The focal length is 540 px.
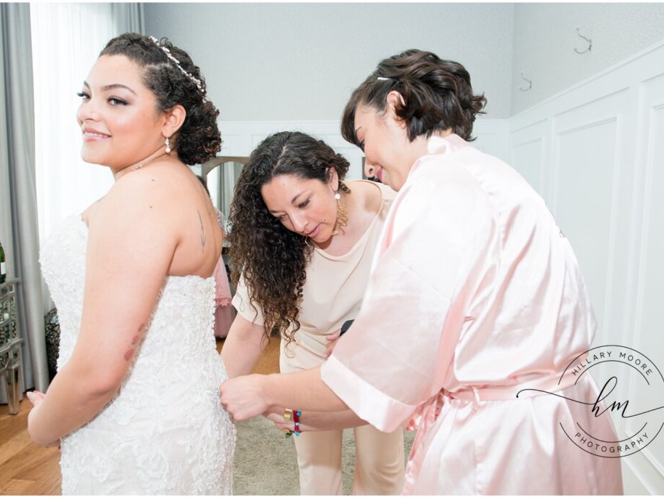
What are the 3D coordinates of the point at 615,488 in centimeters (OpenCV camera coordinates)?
(53, 45, 101)

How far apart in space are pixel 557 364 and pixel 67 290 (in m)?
0.90

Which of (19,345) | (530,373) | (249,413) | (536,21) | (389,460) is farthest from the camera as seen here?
(536,21)

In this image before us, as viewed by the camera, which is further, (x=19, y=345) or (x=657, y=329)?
(x=19, y=345)

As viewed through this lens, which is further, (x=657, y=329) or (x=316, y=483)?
(x=657, y=329)

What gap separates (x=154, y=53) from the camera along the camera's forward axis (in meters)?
1.05

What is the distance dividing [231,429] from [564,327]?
74 cm

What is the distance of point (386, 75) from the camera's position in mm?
1168

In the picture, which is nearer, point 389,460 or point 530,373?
point 530,373

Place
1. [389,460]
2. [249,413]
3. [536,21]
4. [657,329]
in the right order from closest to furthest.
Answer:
[249,413] < [389,460] < [657,329] < [536,21]

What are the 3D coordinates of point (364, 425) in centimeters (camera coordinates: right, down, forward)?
(11, 57, 174)

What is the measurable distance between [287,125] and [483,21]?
2.06 m

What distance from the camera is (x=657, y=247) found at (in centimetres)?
219

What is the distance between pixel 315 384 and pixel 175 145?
0.57 meters

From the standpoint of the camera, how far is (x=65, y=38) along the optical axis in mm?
4150

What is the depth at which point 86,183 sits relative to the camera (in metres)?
4.49

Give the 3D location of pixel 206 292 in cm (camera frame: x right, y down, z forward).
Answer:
(-25, 9, 109)

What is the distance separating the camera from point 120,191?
937mm

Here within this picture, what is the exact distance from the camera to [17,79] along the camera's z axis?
11.3 feet

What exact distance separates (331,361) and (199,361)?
302 millimetres

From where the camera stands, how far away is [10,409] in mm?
3189

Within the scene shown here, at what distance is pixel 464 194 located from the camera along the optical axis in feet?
2.90

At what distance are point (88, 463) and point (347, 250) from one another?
94 centimetres
